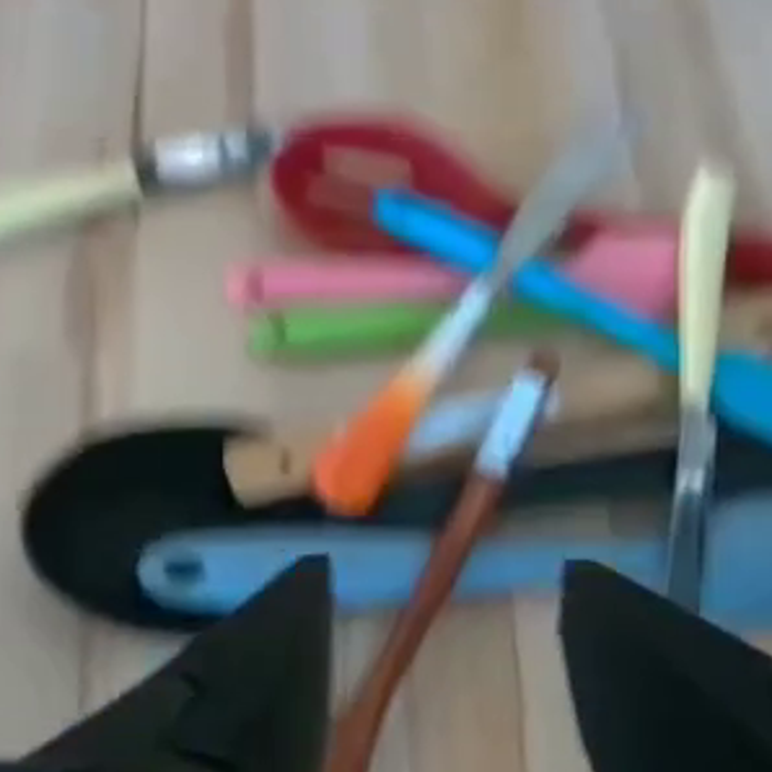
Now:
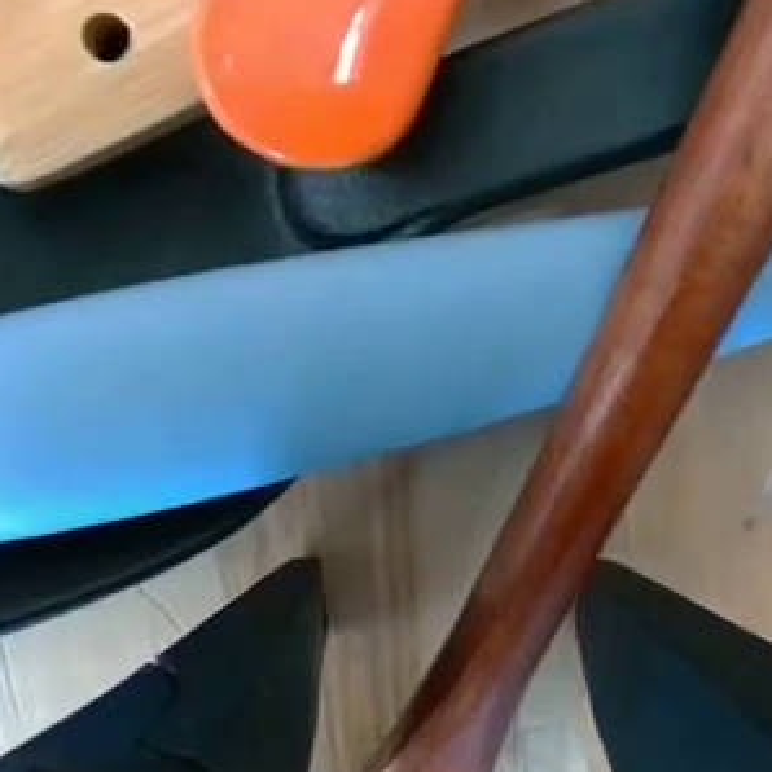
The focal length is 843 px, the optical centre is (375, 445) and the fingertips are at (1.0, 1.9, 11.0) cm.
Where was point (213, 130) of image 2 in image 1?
[302, 500]
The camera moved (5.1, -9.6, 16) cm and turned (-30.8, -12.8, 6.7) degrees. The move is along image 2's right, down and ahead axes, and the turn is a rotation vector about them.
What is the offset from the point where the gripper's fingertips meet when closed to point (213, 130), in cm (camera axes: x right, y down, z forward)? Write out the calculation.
Match in image 1: (302, 500)
Lens distortion: small
With the camera's turn undone = (302, 500) rotated by (30.8, 12.8, -6.7) degrees = (477, 9)
Disparity in x = 477 - 213 = 264 px
Pixels from centre = 477 - 375 = 102 px
Depth = (focal length * move right - pixels from centre * move ahead) / disparity = (843 * 5.1 - 102 * 16) / 264 = (4299.3 - 1632) / 264 = 2667.3 / 264 = 10.1 cm
Right of the camera = (x - centre x) * depth / focal length = (213 - 375) * 10.1 / 843 = -1.9 cm
Down from the camera = (y - centre y) * depth / focal length = (130 - 445) * 10.1 / 843 = -3.8 cm
Offset = (right, down, depth) - fingertips = (-1.9, -3.8, 10.1) - (1.0, 1.9, 11.0) = (-2.9, -5.7, -0.9) cm
Would closing now pinch that exact spot? no
